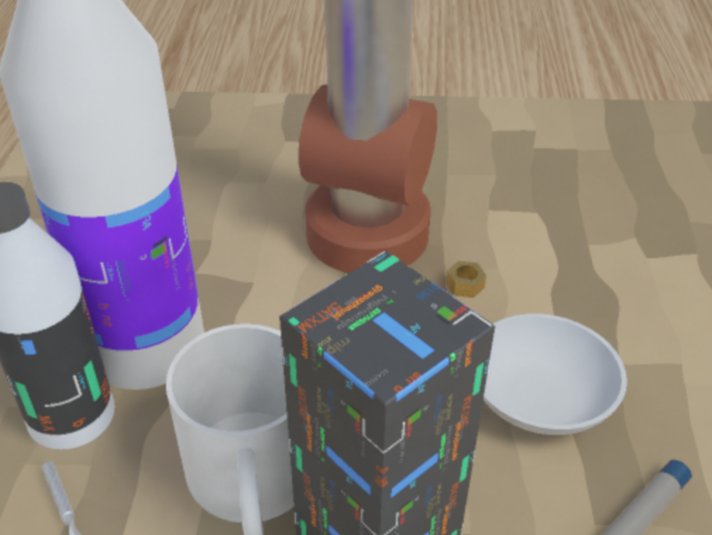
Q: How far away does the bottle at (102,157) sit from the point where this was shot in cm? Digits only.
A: 46.4
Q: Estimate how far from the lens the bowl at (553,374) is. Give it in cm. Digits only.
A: 60.2
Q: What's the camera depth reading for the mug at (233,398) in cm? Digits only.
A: 56.1
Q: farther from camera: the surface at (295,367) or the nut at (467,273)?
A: nut at (467,273)
